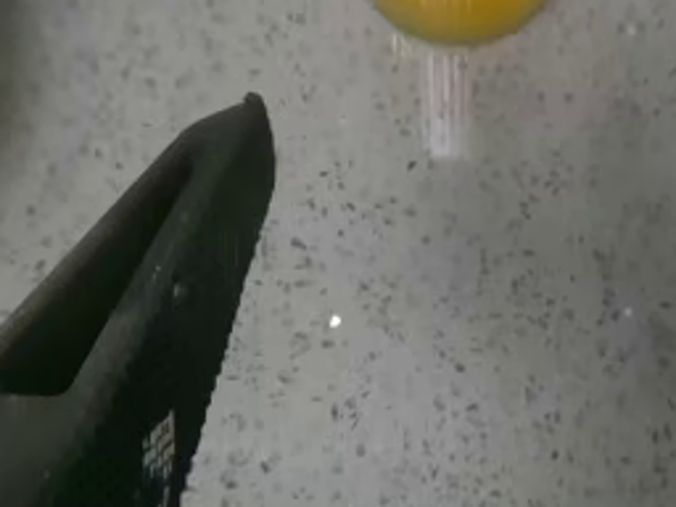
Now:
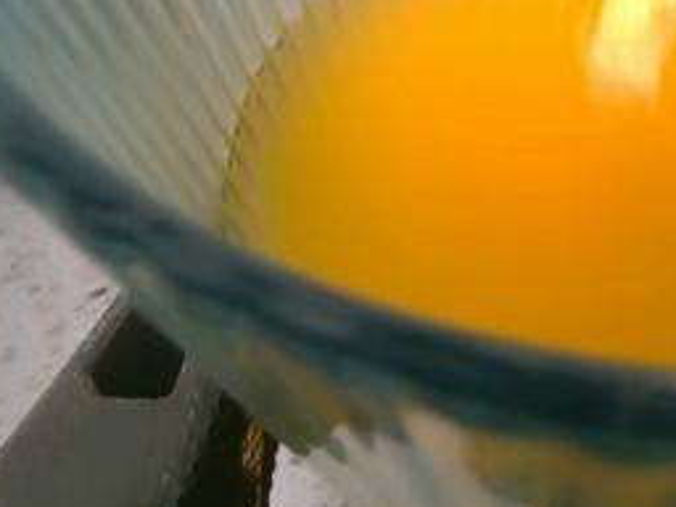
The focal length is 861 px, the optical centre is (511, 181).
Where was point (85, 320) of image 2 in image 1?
out of view
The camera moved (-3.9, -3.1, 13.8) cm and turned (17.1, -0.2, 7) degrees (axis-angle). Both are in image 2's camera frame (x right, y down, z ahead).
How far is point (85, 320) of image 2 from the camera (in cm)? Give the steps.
Same point in image 1: out of view, so can't triangulate
Depth ≈ 18.8 cm
